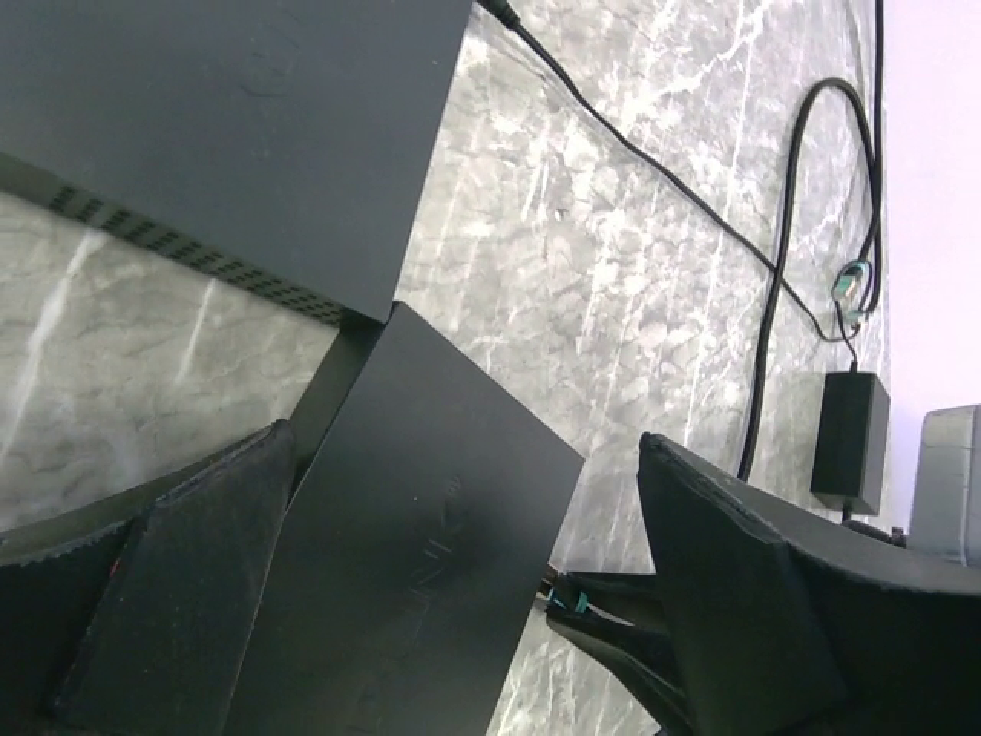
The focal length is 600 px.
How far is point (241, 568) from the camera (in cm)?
11.9
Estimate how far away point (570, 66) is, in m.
0.262
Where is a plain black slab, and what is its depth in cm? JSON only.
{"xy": [420, 528], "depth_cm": 17.1}
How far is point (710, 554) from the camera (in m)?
0.101
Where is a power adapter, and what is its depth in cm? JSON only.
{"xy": [849, 459], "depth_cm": 46.3}
